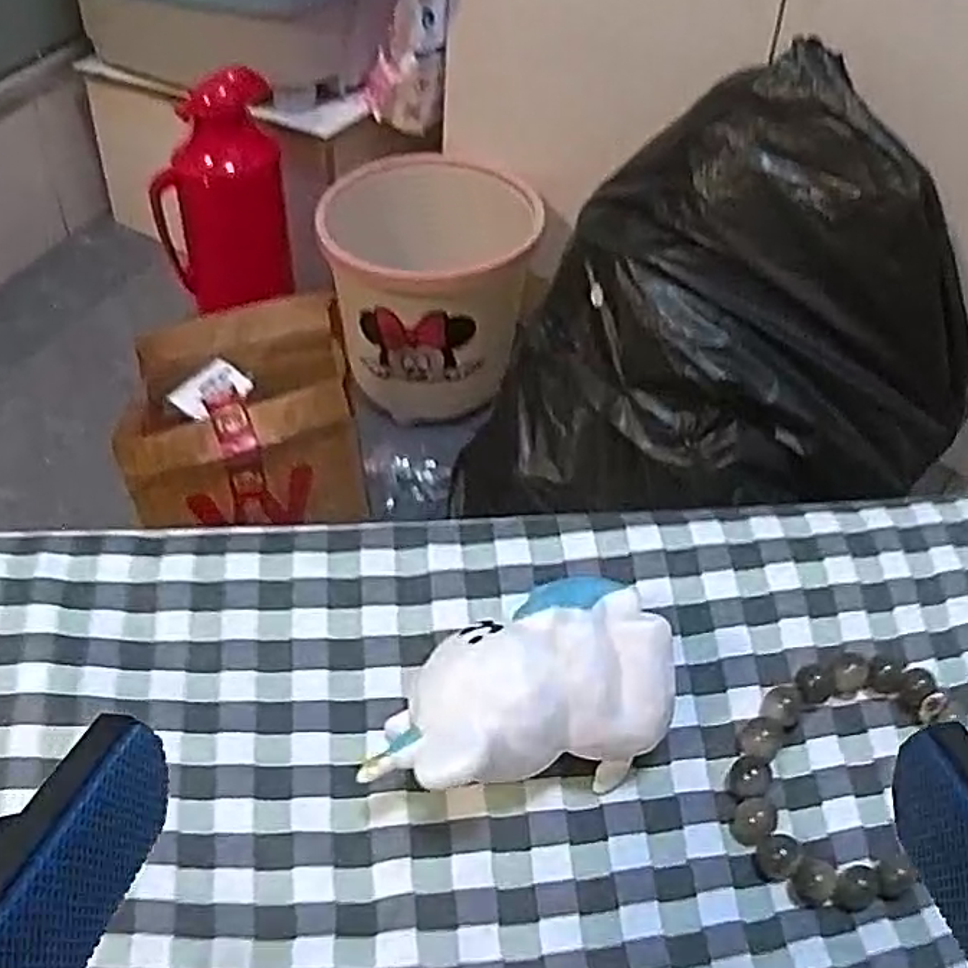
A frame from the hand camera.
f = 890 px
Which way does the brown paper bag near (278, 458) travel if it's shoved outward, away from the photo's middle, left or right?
Left.
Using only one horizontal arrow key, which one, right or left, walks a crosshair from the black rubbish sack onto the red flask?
Left.
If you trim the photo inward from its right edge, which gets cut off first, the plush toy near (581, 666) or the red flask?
The plush toy.
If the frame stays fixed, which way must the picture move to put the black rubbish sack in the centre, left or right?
Left.
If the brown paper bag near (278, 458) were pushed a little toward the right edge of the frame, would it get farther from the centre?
No.
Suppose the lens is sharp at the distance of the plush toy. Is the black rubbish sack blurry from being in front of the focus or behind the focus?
Behind the focus.
